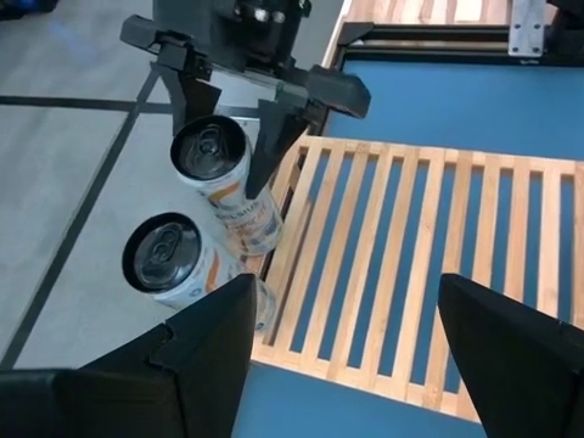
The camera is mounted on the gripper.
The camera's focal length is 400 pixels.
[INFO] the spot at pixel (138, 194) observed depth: 180 cm.
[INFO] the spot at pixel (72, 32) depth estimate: 258 cm.
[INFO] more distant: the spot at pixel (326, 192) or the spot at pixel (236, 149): The spot at pixel (326, 192).
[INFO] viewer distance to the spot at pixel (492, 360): 8 cm.
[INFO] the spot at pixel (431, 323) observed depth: 35 cm.
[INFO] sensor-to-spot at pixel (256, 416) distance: 43 cm.
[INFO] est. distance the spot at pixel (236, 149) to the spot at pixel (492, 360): 23 cm.
